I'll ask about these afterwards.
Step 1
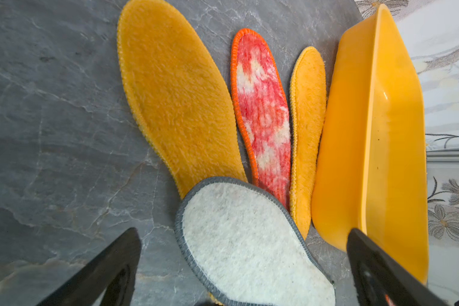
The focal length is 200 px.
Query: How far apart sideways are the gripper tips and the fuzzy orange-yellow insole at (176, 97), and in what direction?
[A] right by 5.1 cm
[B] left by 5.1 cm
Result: B
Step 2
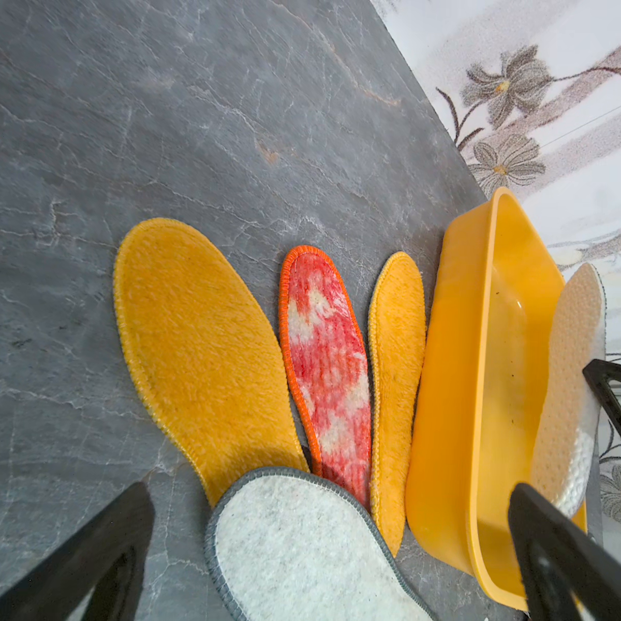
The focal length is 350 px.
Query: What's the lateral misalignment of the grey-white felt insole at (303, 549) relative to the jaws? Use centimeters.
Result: left by 1.7 cm
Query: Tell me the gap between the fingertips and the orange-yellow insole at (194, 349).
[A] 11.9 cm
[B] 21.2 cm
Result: A
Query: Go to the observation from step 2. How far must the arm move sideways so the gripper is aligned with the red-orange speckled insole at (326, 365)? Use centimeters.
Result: left by 0.5 cm
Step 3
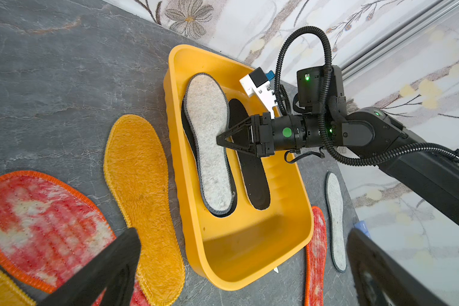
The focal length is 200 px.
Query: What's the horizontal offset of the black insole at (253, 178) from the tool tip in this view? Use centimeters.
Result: right by 1.6 cm
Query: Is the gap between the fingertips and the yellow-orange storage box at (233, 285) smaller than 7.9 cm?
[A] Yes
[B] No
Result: B
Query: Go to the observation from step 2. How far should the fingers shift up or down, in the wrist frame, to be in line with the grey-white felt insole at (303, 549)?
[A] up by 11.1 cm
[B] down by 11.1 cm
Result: B
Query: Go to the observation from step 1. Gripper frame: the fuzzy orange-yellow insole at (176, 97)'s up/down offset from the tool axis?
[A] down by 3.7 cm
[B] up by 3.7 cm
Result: B
